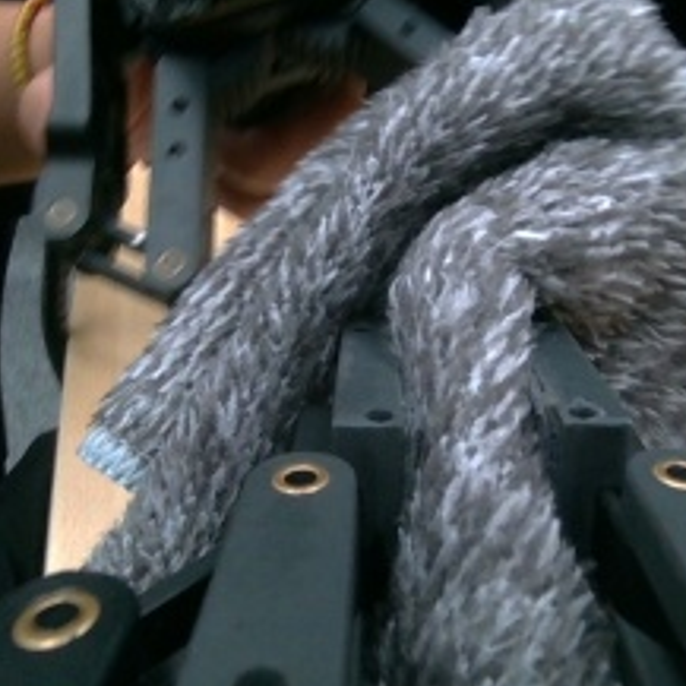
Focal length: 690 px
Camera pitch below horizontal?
40°.
